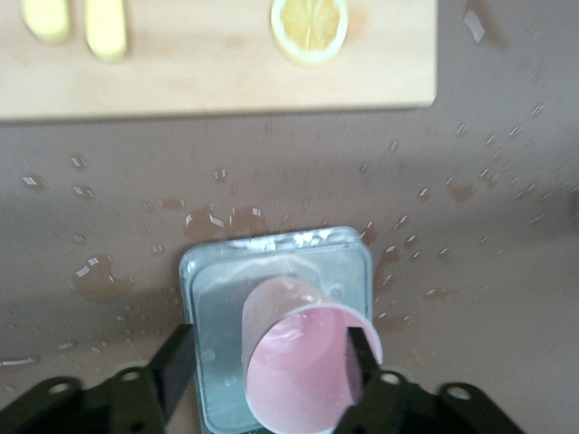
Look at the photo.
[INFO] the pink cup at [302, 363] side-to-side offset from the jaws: right 17 mm
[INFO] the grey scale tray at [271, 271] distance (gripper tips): 95 mm
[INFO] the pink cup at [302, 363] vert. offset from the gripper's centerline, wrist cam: down 44 mm
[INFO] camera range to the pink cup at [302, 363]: 244 mm
